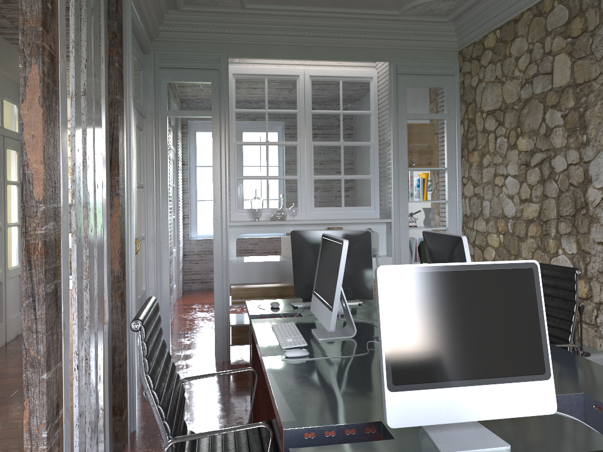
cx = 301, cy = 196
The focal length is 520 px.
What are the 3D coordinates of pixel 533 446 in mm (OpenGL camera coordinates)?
(618, -664, -1388)

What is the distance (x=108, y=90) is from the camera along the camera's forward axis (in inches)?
113

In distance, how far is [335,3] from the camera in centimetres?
426

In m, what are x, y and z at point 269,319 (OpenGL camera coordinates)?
(-0.18, -0.68, -2.90)

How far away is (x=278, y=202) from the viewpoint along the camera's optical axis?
472 centimetres

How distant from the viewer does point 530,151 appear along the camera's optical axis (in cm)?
384

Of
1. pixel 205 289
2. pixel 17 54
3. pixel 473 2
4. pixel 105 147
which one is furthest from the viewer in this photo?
pixel 205 289

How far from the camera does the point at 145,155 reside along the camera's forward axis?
4.27 metres

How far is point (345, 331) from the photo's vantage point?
8.50 feet

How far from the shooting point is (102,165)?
2.74m

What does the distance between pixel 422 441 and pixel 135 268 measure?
9.01 ft

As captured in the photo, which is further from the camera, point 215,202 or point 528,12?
point 215,202

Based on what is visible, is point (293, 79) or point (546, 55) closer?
point (546, 55)

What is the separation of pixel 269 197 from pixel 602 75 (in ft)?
9.54

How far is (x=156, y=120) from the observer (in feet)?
14.6

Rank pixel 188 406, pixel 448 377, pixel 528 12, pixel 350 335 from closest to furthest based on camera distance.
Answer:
pixel 448 377 → pixel 350 335 → pixel 188 406 → pixel 528 12

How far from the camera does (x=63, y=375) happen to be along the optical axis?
1.94 meters

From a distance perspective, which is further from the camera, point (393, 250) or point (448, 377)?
point (393, 250)

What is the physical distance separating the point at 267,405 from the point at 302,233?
38.5 inches

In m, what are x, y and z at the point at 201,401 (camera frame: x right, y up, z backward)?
(-0.70, -1.43, -3.65)

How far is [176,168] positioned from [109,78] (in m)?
4.68

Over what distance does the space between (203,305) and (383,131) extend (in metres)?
3.55

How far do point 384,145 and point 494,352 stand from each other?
3.68 metres
